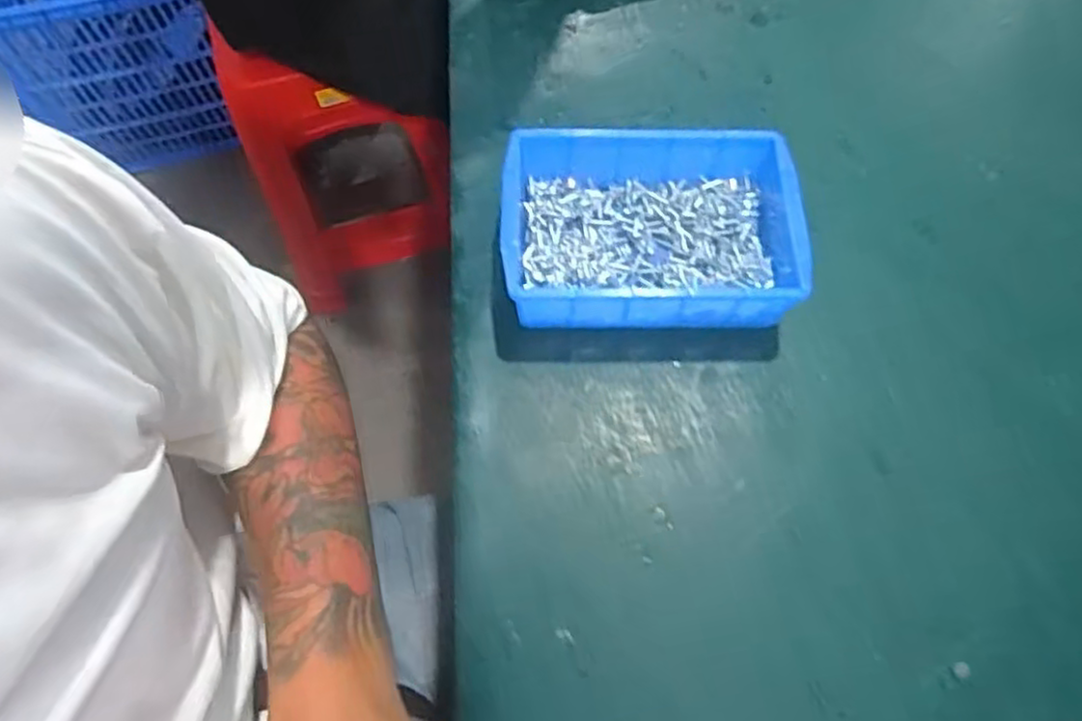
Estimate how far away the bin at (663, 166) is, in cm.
49.7
